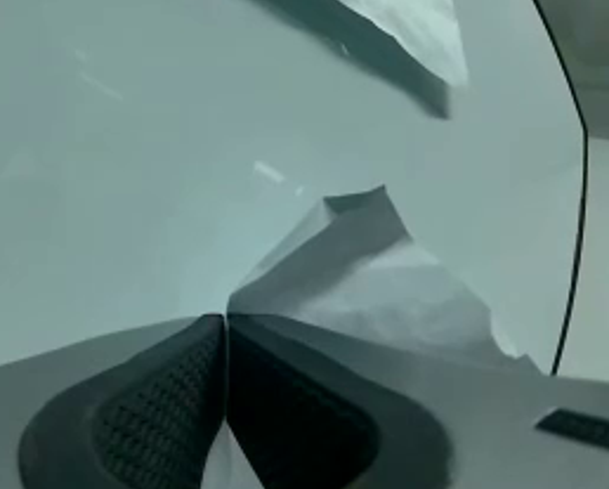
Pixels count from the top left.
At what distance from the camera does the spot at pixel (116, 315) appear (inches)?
roughly 4 inches
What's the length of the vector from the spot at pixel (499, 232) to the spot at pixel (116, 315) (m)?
roughly 0.29 metres
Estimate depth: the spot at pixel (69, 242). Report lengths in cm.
roughly 10 centimetres
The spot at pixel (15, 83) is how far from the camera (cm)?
roughly 8 centimetres
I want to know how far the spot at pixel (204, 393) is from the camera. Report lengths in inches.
roughly 4 inches
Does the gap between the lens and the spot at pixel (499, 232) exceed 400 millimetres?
no
